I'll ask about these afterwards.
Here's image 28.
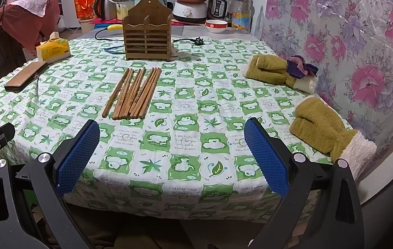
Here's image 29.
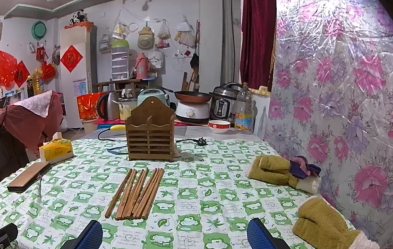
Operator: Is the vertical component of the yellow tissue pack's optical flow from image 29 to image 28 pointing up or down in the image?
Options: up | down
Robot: up
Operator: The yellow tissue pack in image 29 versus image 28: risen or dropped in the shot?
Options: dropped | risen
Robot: dropped
